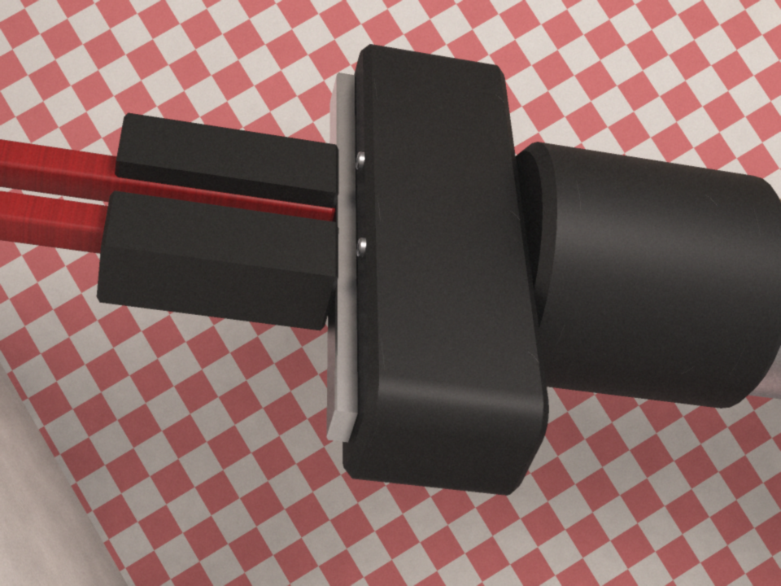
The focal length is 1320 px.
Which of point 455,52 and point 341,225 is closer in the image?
point 341,225

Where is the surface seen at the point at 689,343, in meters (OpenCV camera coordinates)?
(0.079, 0.013, 0.352)

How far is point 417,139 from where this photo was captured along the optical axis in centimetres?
37.2

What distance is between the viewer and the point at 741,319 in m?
0.351

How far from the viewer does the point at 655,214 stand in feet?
1.146

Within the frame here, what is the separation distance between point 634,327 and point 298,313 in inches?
3.49

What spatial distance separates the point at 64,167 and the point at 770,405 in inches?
10.91

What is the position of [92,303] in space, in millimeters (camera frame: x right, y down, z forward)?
(-111, 4, 490)

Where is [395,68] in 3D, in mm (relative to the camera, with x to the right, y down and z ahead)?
(2, -66, 393)

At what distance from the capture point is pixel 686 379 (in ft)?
1.184

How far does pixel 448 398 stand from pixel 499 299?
37mm

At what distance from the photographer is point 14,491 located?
0.396 metres

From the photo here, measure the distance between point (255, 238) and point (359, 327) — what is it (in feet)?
0.121

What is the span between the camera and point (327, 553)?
1.572 ft

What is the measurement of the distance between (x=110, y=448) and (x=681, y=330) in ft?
0.747

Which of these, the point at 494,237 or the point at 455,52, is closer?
the point at 494,237

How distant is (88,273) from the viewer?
1.614 ft

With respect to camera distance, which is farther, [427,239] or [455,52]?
[455,52]

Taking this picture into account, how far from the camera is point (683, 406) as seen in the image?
49.0 cm

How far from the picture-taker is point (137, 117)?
36.4cm

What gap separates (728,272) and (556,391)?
15.0 centimetres
